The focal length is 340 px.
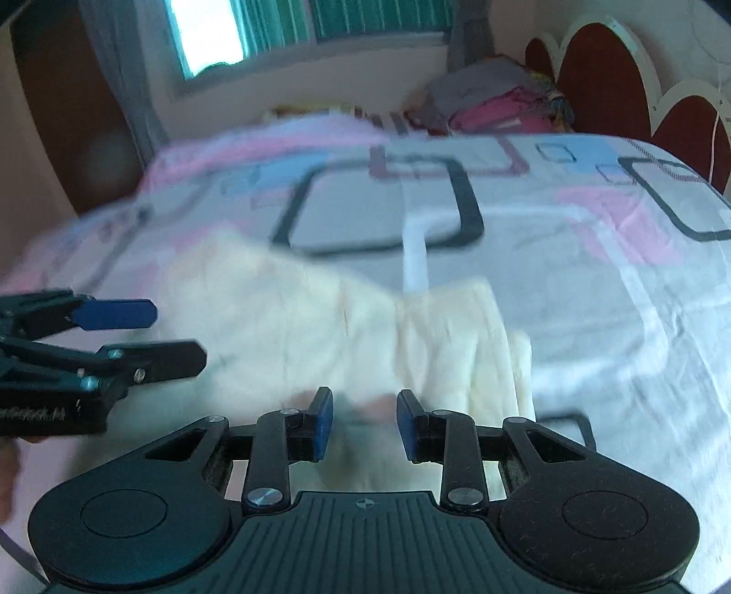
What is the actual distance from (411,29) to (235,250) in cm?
194.2

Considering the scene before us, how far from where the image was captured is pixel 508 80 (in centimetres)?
106.1

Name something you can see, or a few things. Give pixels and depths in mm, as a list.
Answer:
- patterned bedsheet (594, 283): 289 mm
- cream garment (319, 311): 157 mm
- red scalloped headboard (594, 68): 837 mm

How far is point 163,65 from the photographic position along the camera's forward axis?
1315mm

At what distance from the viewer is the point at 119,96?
4.118 ft

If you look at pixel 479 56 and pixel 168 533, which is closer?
pixel 168 533

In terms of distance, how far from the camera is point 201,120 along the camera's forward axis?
5.254ft

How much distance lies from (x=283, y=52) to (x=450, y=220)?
1741 mm

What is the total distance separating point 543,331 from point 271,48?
200.3cm

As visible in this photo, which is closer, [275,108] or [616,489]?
[616,489]

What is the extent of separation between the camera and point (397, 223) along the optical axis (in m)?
0.393

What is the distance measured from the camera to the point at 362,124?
0.832 metres

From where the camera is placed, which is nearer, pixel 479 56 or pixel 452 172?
pixel 452 172

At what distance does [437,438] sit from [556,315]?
0.238m

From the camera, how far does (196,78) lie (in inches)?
56.08

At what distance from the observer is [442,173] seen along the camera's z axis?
18.36 inches

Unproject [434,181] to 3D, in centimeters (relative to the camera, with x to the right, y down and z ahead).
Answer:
(9.5, -19.0, 45.2)

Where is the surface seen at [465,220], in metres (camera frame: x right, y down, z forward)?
(0.115, -0.111, 0.380)
